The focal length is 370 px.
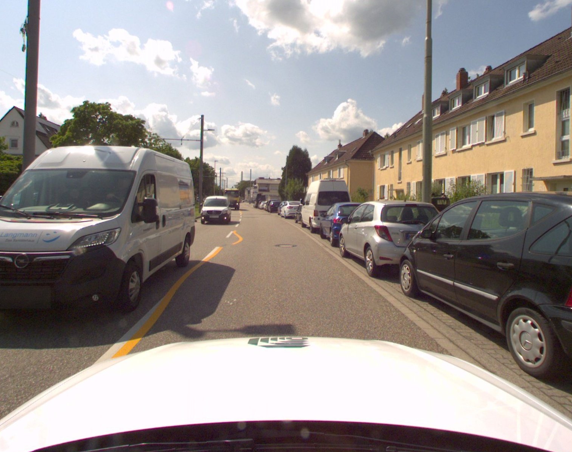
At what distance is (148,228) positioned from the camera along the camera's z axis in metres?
5.75

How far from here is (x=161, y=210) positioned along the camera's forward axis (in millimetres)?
5808

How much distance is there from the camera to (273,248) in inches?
453

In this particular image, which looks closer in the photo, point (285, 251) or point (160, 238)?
point (160, 238)

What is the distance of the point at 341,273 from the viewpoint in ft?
25.5

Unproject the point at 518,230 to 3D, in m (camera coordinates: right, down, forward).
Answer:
(2.20, 0.03, 3.59)

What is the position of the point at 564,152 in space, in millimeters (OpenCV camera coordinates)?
(10822, -2871, 14571)

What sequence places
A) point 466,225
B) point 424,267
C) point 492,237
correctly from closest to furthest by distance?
point 492,237 → point 466,225 → point 424,267

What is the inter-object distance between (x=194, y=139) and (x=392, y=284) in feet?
110

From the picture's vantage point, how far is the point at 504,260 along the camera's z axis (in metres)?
3.63

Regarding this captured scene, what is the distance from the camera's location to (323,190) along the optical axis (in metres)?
16.3

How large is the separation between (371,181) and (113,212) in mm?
41230

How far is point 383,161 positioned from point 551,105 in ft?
65.1

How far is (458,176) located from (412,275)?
1834cm

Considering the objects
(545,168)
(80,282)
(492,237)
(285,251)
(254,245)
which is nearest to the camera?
(492,237)

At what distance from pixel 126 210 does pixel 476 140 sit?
64.2ft

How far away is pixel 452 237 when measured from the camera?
471 centimetres

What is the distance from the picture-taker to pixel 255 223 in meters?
23.0

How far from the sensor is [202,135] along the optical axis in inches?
1448

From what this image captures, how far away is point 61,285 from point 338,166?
149 feet

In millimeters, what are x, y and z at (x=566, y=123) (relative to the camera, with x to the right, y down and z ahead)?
(10957, -4006, 14547)

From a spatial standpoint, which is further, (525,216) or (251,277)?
(251,277)

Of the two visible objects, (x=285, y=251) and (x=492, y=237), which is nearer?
(x=492, y=237)
